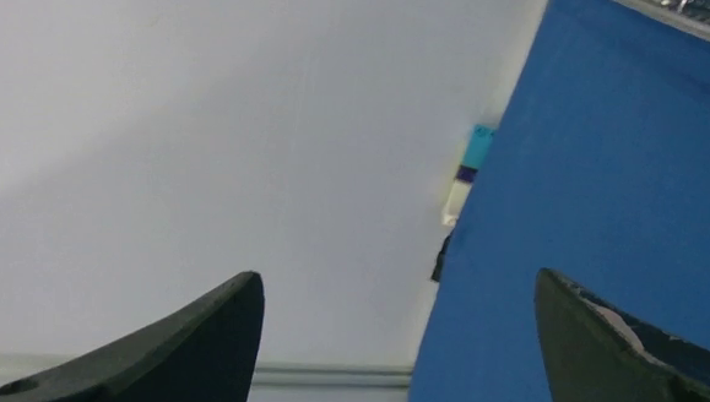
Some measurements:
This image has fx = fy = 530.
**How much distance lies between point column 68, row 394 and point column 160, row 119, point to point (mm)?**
578 millimetres

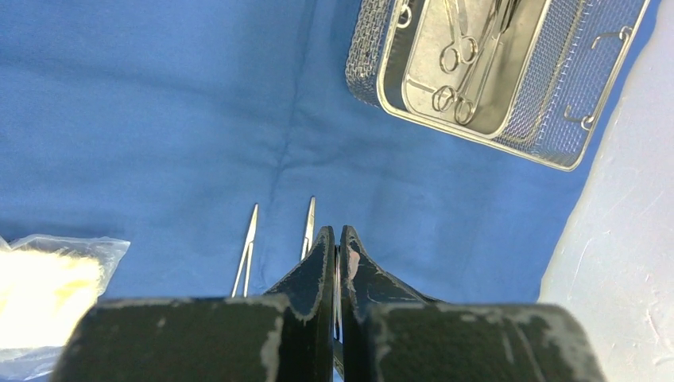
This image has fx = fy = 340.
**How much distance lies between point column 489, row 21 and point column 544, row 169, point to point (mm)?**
266 millimetres

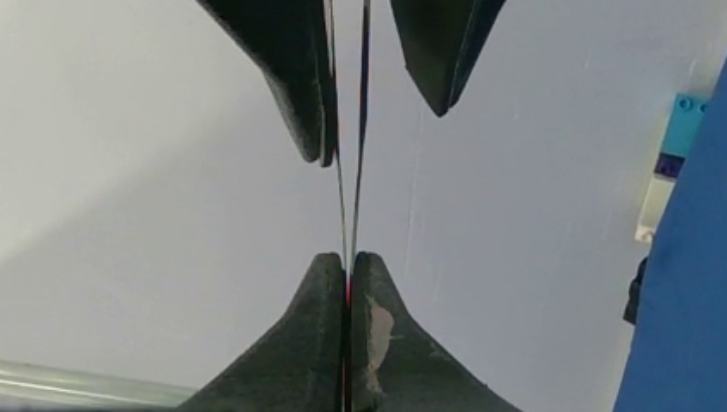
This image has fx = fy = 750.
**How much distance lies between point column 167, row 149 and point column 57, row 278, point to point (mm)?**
225 millimetres

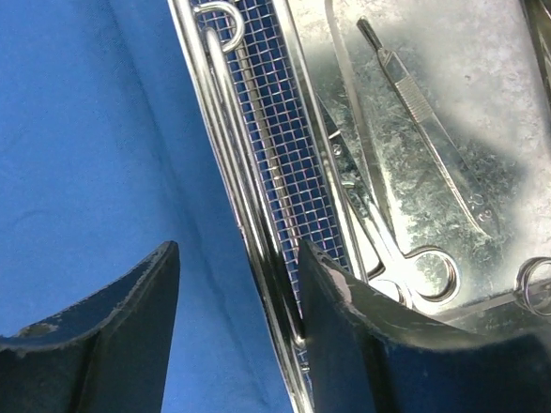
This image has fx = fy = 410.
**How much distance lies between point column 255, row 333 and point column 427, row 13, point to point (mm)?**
175 millimetres

